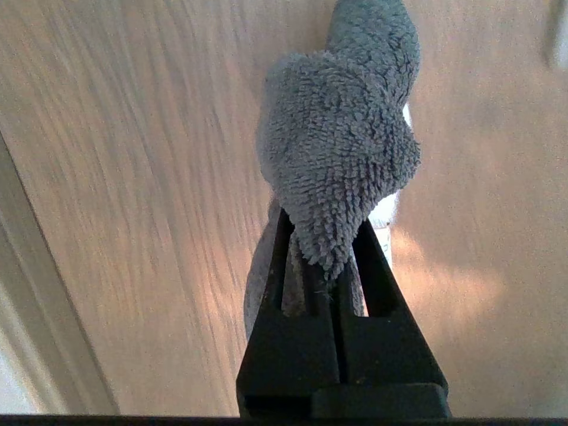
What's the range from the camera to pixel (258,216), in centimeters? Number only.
31.0
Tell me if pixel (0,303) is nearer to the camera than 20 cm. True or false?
false
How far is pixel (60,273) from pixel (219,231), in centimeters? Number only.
15.2
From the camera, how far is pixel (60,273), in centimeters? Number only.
34.0
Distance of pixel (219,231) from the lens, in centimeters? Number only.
31.7
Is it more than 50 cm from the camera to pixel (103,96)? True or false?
false
